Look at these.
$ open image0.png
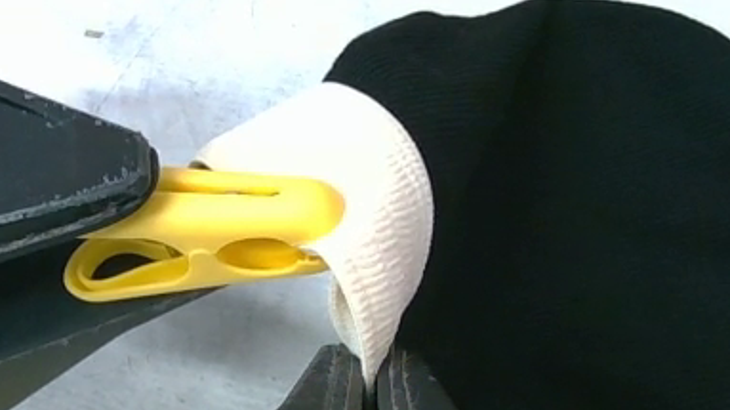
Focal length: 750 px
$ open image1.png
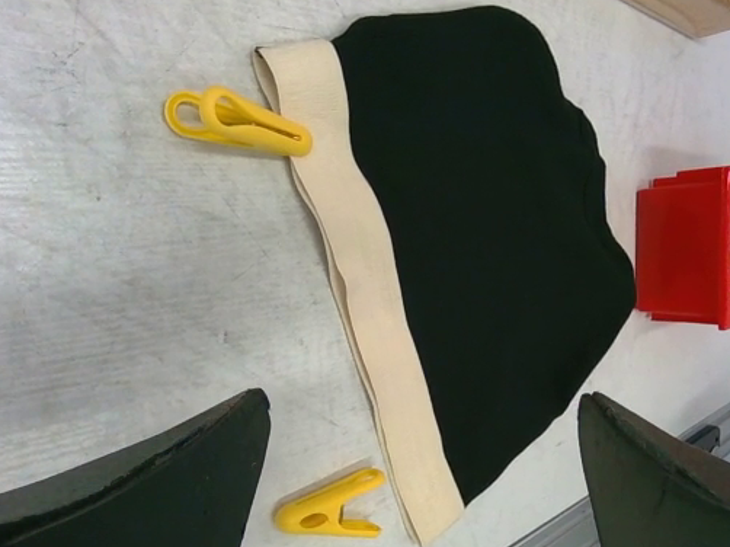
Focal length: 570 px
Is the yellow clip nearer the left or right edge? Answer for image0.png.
left
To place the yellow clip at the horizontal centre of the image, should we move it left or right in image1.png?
right
